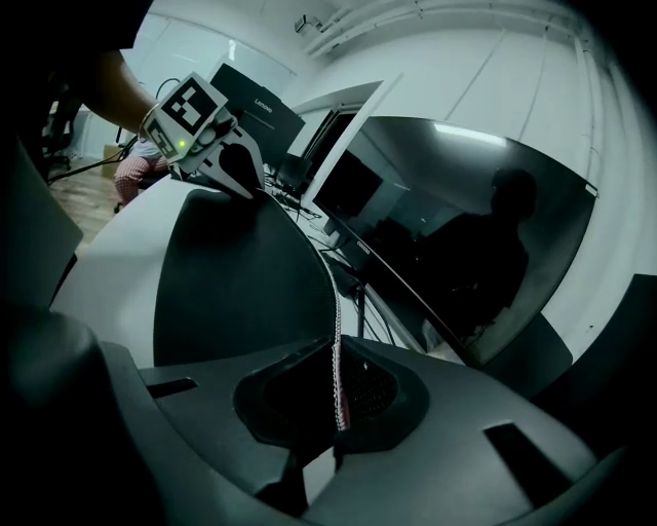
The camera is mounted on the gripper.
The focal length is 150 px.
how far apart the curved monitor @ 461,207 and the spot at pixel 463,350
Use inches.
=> 8.9
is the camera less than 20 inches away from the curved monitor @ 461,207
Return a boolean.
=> true
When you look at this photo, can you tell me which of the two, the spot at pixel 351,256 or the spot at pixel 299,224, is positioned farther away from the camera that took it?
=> spot at pixel 299,224
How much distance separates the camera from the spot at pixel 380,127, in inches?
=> 14.3
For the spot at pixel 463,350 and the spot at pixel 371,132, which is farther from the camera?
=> spot at pixel 371,132
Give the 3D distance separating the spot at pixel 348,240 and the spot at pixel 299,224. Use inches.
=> 9.8
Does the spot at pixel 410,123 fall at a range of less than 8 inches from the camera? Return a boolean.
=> false
